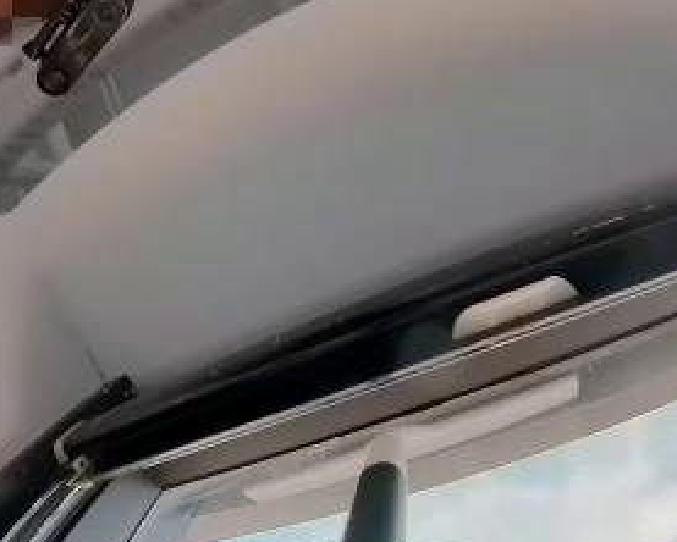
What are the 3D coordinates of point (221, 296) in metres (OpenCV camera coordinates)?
(-0.120, 0.023, 0.379)

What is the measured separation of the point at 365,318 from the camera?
0.23 m

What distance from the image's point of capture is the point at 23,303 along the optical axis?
359 millimetres

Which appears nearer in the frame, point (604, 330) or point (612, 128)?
point (604, 330)

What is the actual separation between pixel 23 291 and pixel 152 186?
0.651 feet

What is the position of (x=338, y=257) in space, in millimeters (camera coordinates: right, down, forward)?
(0, -13, 360)

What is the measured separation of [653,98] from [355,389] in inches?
15.47

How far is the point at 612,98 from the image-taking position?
306mm

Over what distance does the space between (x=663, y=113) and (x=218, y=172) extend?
430mm

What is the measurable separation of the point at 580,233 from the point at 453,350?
10.8 cm

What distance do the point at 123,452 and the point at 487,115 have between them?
42.2 centimetres

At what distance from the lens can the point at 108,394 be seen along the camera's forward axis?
0.38 metres

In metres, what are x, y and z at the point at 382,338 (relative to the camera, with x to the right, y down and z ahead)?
(0.026, 0.039, 0.219)

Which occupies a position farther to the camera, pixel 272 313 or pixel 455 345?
pixel 272 313

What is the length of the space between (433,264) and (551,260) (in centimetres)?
15.3

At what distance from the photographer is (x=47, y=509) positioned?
8.23 inches

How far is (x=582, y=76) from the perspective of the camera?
1.005ft

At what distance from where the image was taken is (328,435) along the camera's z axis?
27.7cm

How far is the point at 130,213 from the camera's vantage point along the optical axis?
37.3cm

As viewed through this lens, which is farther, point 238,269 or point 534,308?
point 238,269

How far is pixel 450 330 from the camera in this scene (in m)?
0.20
